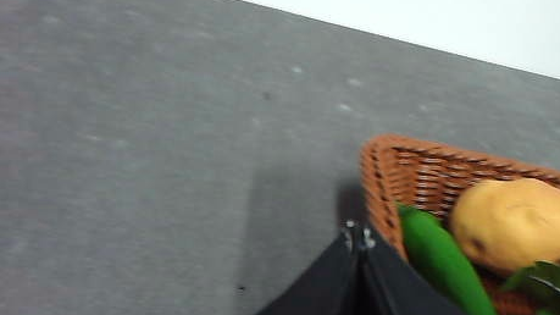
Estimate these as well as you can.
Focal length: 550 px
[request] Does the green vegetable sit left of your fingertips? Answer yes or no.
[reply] no
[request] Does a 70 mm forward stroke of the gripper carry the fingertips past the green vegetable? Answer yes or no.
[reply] no
